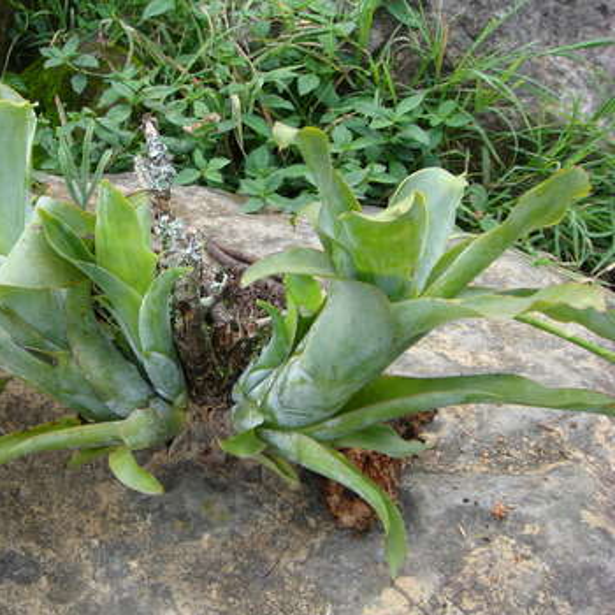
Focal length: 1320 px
Query: How far back from the lens is the thick fleshy leaf at [11, 355]?
a. 189.0cm
b. 117.7cm
Result: b. 117.7cm
Query: I'd like the distance from the camera to the green leaf at [2, 454].
a. 27.2cm
b. 55.1cm
c. 226.6cm
d. 111.8cm
Result: d. 111.8cm
Query: Find the depth of the pale green leaf at [4, 169].
a. 81.5cm
b. 116.4cm
Result: b. 116.4cm
Query: In this picture, how far from the camera is the spot at pixel [447, 419]?
a. 133.7cm
b. 61.0cm
c. 27.8cm
Result: a. 133.7cm
Query: What depth does the camera see the spot at pixel [183, 415] at?
a. 123.0cm
b. 67.0cm
c. 36.5cm
d. 19.8cm
Result: a. 123.0cm
